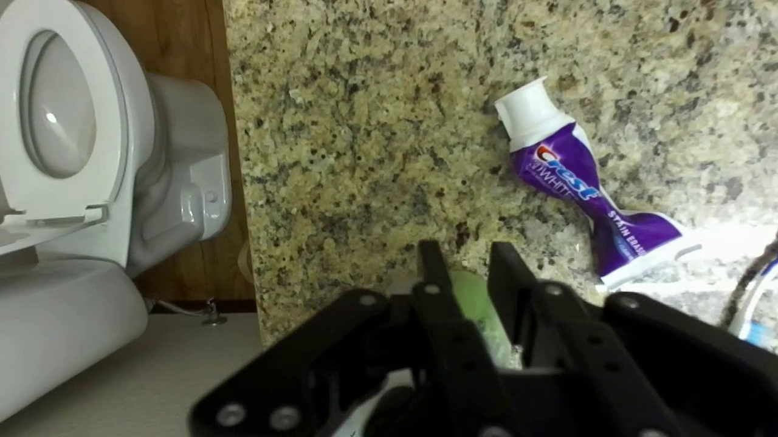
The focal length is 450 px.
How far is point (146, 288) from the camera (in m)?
1.398
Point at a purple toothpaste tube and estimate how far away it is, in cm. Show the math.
Location: (566, 164)
Opposite edges: (497, 100), (655, 266)
Size in pixels = √((655 - 497)² + (266 - 100)²) = 229 px
Real size ≈ 12.5 cm
Depth = focal length · real size / size in pixels = 450 · 12.5 / 229 = 24.6 cm
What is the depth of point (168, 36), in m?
1.297
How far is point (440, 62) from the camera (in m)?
0.282
